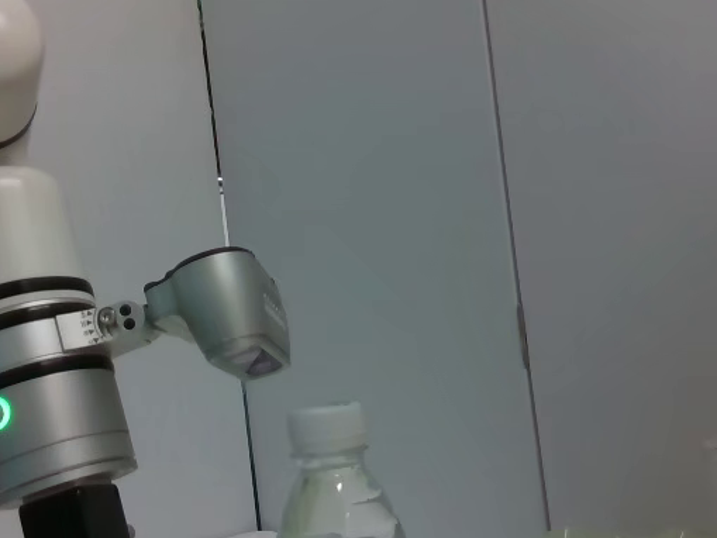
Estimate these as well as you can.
Is the spot at pixel (224, 52) more than 1900 millimetres from where the picture was taken? Yes or no?

No.

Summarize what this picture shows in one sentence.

A white and silver robot arm with a camera-like device mounted on its side is at the left, near a white-capped bottle at the bottom, in front of pale grey panels.

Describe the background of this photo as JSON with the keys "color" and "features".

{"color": "pale grey", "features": "flat panels separated by thin, dark, slightly slanted seams"}

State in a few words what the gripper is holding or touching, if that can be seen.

Nothing that can be seen

Of the spot at pixel (471, 392) and the spot at pixel (303, 128), which sits deeper in the scene? Reply in plain English.

For the spot at pixel (471, 392) versus the spot at pixel (303, 128), the deeper object is the spot at pixel (303, 128).

What distance separates the bottle located at (333, 533) from the camera? No need to be exact. Reply in plain English.

The bottle located at (333, 533) sits 332 millimetres from the camera.

